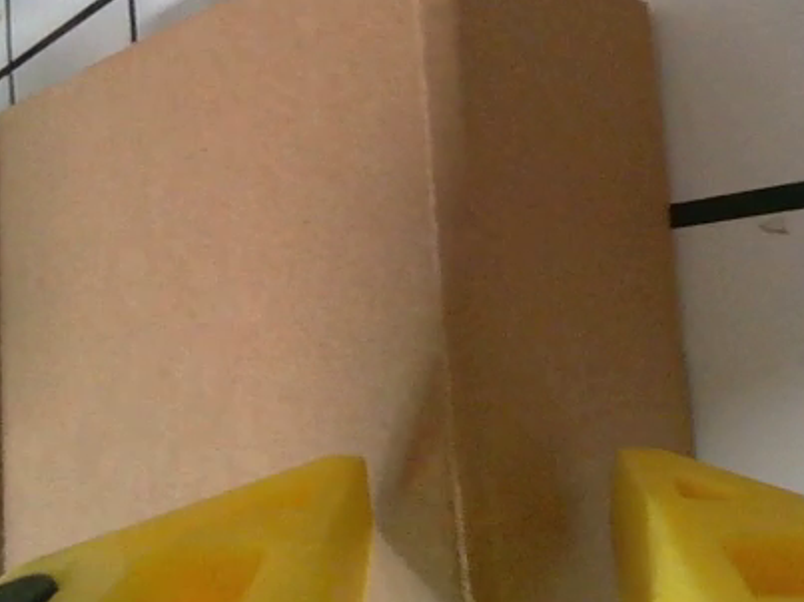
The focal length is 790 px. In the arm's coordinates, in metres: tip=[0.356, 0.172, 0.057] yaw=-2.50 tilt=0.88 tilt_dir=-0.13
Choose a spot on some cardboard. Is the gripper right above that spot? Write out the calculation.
Cardboard: pixel (348, 216)
Where the gripper would land: (487, 494)
Gap right in the picture ≈ -0.016 m
Gap up in the picture ≈ 0.033 m
Picture right, in the arm's axes = (cos(yaw), sin(yaw)) = (cos(-2.50), sin(-2.50)) = (-0.801, -0.598)
Picture up, in the arm's axes = (-sin(yaw), cos(yaw)) = (0.598, -0.801)
Move = gap right × picture right + gap up × picture up = -0.016 × (-0.801, -0.598) + 0.033 × (0.598, -0.801) = (0.033, -0.017) m
Goal = tip + move = (0.356, 0.172) + (0.033, -0.017) = (0.389, 0.155) m
Length of the move = √(0.033² + (-0.017)²) = 0.037 m
Lined up (within 0.02 m)? 0.037 ≥ 0.02, so no
